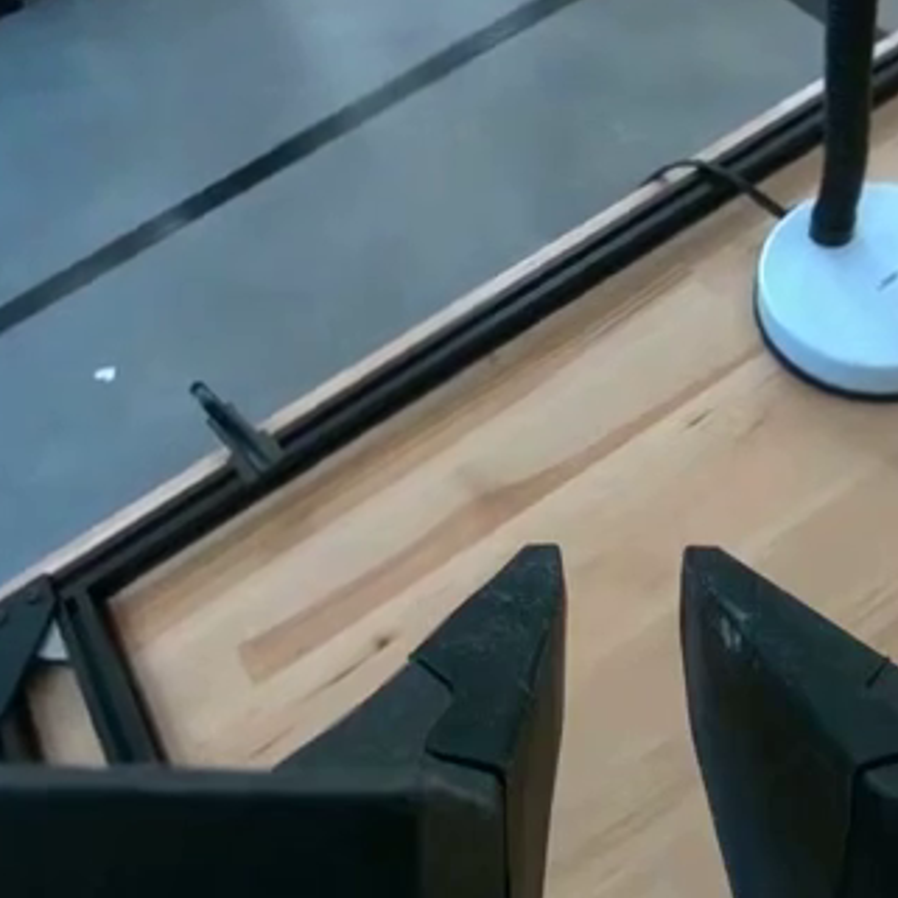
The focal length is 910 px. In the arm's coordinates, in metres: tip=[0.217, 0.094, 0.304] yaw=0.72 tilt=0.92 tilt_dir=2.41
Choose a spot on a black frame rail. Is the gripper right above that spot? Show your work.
Black frame rail: at (46, 625)
Going straight down, the gripper lands at: (688, 882)
Error right in the image: about -0.316 m
Error up in the image: about 0.120 m
Image right, in the arm's axes = (cos(yaw), sin(yaw)) = (cos(0.72), sin(0.72)) = (0.752, 0.659)
Image up, in the arm's axes = (-sin(yaw), cos(yaw)) = (-0.659, 0.752)
Move = error right * image right + error up * image up = -0.316 * (0.752, 0.659) + 0.120 * (-0.659, 0.752) = (-0.317, -0.118) m
New position = tip + move = (0.217, 0.094) + (-0.317, -0.118) = (-0.100, -0.024) m
Distance to move = sqrt((-0.317)^2 + (-0.118)^2) = 0.338 m
Lined up (within 0.02 m)? 0.338 >= 0.02, so no
